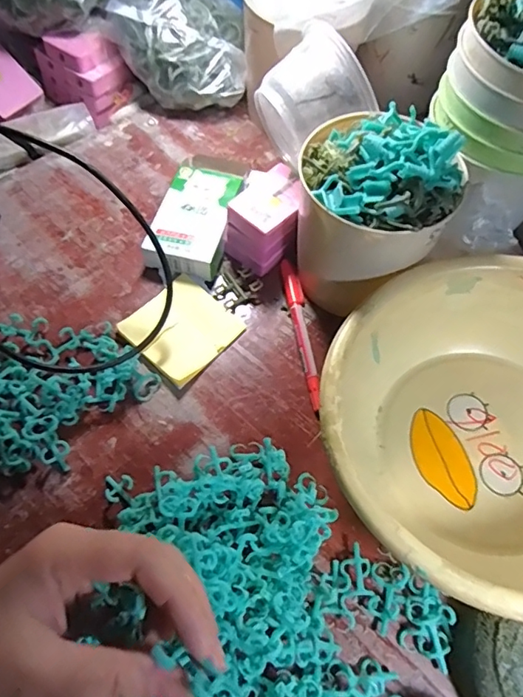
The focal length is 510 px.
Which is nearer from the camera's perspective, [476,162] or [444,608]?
[444,608]

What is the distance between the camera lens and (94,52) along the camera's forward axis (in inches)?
19.84

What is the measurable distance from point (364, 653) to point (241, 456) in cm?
14.3

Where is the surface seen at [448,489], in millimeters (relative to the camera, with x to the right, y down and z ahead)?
(132, 99, 360)

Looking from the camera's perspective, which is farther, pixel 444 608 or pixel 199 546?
pixel 444 608

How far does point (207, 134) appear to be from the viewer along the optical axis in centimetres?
52.7

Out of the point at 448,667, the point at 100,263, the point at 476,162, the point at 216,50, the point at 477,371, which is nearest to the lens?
the point at 448,667

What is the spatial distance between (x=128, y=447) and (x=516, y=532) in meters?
0.274

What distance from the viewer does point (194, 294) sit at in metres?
0.434

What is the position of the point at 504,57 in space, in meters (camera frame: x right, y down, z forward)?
(0.150, -0.180, 0.315)

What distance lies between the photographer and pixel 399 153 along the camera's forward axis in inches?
13.05

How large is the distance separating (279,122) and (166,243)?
0.439 feet

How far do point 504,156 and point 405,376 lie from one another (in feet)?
0.561

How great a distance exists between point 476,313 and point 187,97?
349mm

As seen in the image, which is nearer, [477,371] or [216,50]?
[477,371]

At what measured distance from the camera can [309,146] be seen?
360 millimetres

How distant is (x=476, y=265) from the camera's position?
0.363 meters

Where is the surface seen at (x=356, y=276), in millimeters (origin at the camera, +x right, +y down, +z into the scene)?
(70, -53, 374)

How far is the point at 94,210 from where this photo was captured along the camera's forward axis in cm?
47.1

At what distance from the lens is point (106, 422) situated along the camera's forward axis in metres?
0.376

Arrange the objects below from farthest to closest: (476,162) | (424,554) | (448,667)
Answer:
(476,162) → (448,667) → (424,554)

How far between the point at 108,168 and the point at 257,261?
195 millimetres

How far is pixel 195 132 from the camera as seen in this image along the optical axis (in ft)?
1.730
